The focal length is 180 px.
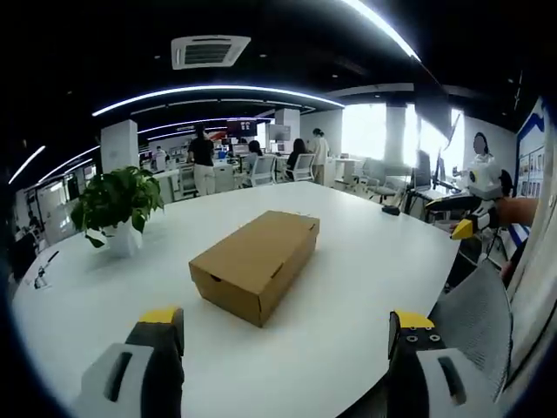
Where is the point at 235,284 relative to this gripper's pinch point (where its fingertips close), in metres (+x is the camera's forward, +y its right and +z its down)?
(0.132, -0.074, 0.034)

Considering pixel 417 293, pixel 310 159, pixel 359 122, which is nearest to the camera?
pixel 417 293

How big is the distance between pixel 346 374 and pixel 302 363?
70mm

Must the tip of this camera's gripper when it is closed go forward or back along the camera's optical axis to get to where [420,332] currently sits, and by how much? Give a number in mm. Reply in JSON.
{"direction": "back", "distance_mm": 57}

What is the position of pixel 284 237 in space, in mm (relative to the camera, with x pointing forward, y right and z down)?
(392, -6, 21)

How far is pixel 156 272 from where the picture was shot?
39.5 cm

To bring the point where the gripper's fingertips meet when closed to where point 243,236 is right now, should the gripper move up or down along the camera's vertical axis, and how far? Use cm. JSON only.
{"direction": "up", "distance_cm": 3.0}

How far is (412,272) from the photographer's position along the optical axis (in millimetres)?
398

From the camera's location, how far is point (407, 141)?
3.317m

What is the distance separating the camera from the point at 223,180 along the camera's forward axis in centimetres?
293.1

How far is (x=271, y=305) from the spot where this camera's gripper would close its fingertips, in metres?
0.192

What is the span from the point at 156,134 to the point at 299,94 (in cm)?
486.7

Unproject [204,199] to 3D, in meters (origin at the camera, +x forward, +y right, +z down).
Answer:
(0.997, -0.489, -0.162)

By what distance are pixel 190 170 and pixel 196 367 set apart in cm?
307.5

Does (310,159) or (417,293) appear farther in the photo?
(310,159)

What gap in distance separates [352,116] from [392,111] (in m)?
1.273

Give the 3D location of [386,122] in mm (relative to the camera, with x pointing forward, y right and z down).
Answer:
(3606, 2541, -2673)

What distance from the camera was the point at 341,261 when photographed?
0.461 m

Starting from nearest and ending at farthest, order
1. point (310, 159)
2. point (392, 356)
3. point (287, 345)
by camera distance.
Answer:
point (392, 356), point (287, 345), point (310, 159)

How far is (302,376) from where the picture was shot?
0.198 metres

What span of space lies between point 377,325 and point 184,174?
126.66 inches

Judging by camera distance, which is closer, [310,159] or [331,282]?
[331,282]

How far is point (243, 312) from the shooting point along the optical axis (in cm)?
28.0

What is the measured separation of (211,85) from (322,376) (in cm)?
449.4

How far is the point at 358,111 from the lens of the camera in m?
4.167

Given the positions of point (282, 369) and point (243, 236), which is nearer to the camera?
point (282, 369)

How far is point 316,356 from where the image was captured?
0.229 meters
